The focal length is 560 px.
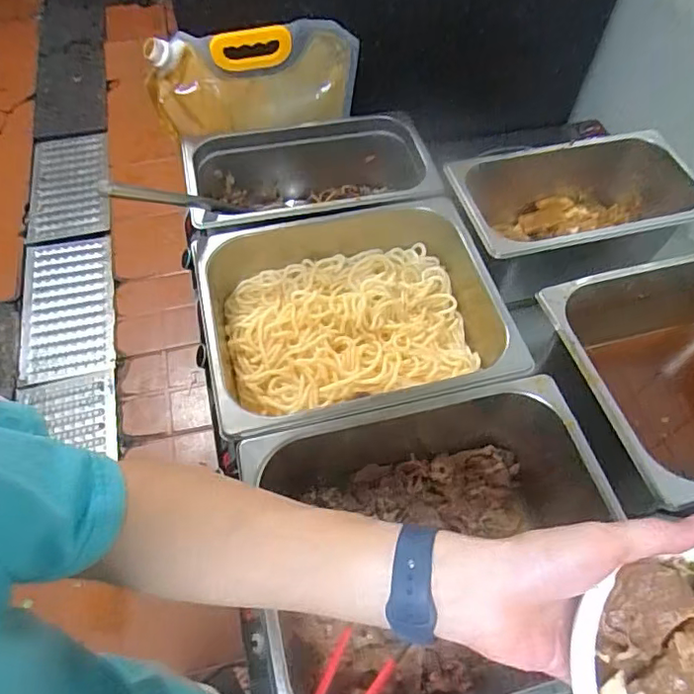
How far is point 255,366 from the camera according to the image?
635 mm

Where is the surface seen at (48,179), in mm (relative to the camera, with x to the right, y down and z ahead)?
(-1291, -726, 2442)

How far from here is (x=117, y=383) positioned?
5.880ft

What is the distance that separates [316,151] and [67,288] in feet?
5.10

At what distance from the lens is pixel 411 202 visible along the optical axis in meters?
0.69

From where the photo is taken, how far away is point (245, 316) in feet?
2.19

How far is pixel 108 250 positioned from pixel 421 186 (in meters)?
1.75

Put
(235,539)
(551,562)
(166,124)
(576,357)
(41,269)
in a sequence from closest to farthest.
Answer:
(551,562) → (235,539) → (576,357) → (166,124) → (41,269)

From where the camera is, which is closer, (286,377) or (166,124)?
(286,377)

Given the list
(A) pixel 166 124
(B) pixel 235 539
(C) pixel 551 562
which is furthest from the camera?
(A) pixel 166 124

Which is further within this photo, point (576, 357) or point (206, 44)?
point (206, 44)

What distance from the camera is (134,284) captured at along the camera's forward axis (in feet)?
6.73

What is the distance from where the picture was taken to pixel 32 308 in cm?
199.6

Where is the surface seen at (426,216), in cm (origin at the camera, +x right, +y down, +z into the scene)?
(9.8, -16.0, 69.5)

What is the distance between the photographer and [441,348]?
661 millimetres

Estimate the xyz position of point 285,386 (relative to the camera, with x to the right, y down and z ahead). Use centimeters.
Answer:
(-6.8, 4.3, 62.2)

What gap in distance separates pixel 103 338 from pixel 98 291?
0.22 meters

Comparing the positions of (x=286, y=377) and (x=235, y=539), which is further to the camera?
(x=286, y=377)

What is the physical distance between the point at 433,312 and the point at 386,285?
0.07m

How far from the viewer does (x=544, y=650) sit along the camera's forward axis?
31.3 cm

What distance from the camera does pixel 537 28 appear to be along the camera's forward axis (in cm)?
90.1

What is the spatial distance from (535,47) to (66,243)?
6.070ft

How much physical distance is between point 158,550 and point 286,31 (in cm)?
64.3
